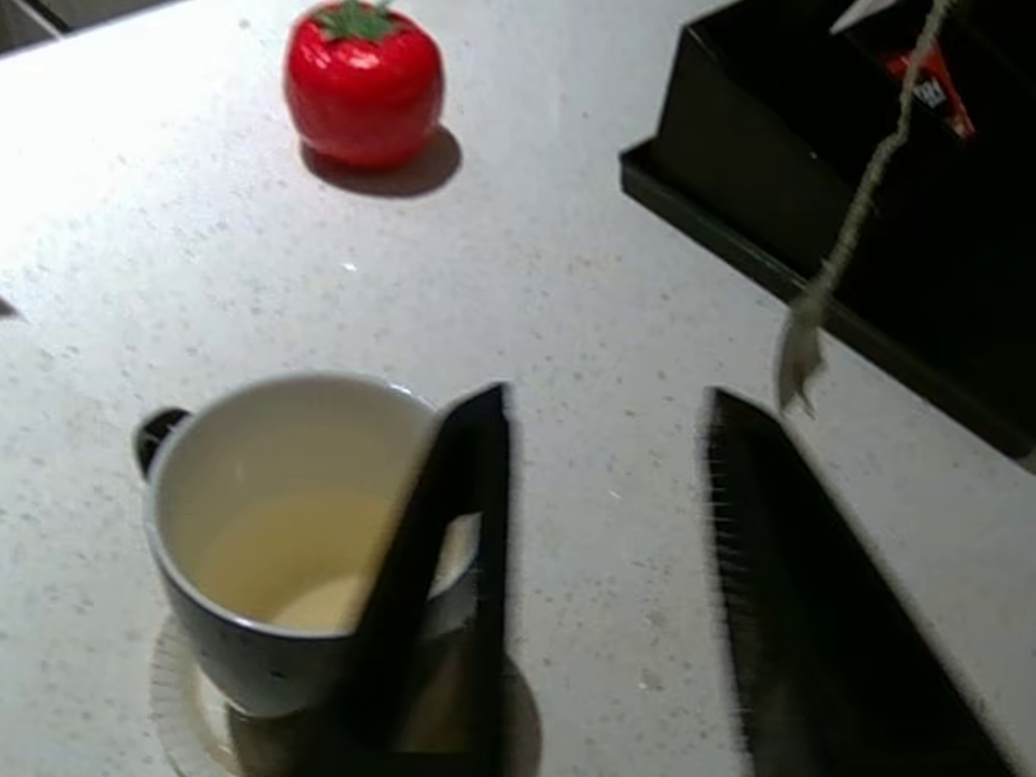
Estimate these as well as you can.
Q: If the gripper ignored the item closer to the image's top edge, which of the cup at (277, 472) or the red tomato-shaped timer at (365, 60) would it pick?
Options: the cup | the red tomato-shaped timer
A: the cup
Q: Judging sizes from this photo as if everything were the same distance away, would you underestimate or overestimate the size of the cup at (277, 472) relative to the red tomato-shaped timer at (365, 60)?
Options: underestimate | overestimate
A: overestimate
Q: If the robot turned its wrist camera as little as possible so that the cup at (277, 472) just slipped out of view, would it turn right or left?
Options: right | left
A: right
Q: Which would a lidar pulse from the camera bounce back from sooner: the cup at (277, 472) or the red tomato-shaped timer at (365, 60)?
Options: the red tomato-shaped timer | the cup
A: the cup
